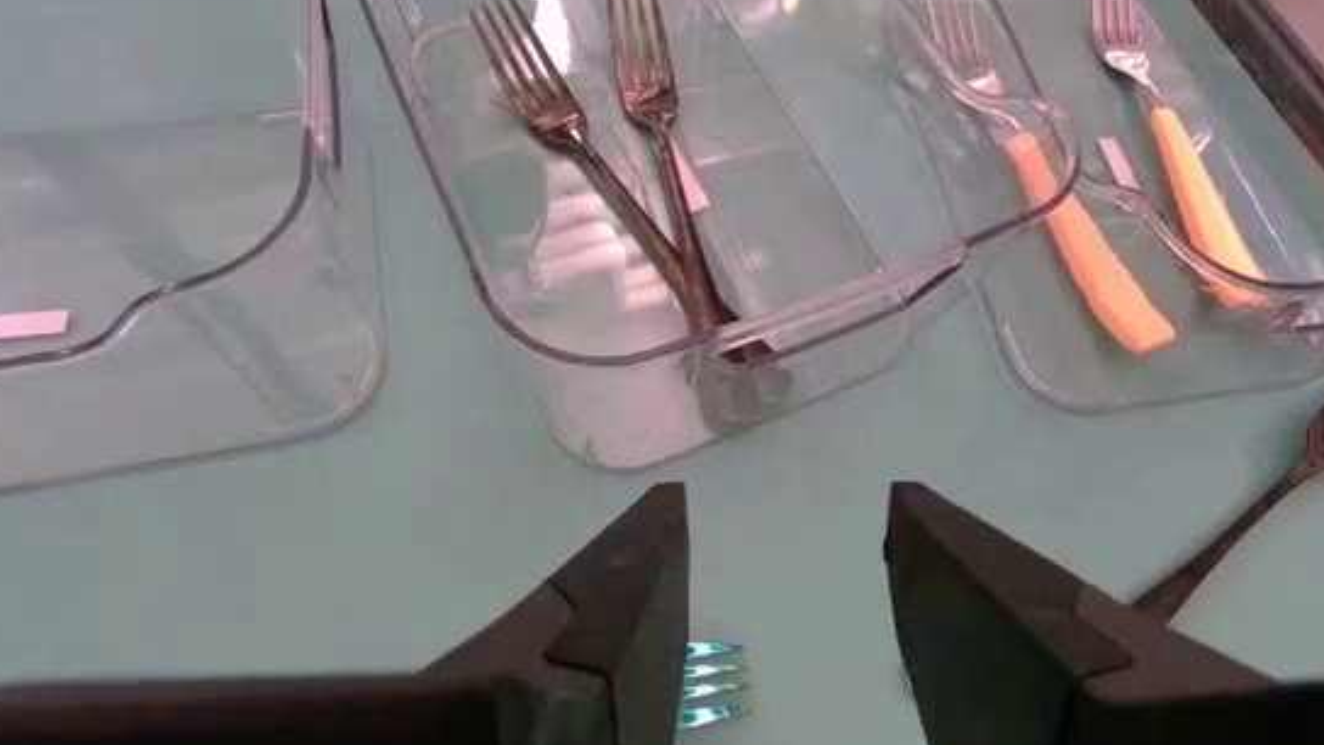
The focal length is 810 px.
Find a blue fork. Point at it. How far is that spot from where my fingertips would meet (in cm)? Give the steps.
Where the fingertips would meet: pixel (801, 533), depth ≈ 10.9 cm
Blue fork: pixel (709, 680), depth ≈ 24.4 cm
Ahead = object depth − fingertip depth = 24.4 − 10.9 = 13.5 cm
Right of the fingertips ≈ -1.5 cm
Down from the fingertips ≈ 6.8 cm
Distance = √(ahead² + right² + down²) = √(13.5² + (-1.5)² + 6.8²) = 15.2 cm
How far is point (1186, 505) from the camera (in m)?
0.289
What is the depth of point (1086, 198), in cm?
34.8
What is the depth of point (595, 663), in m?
0.063
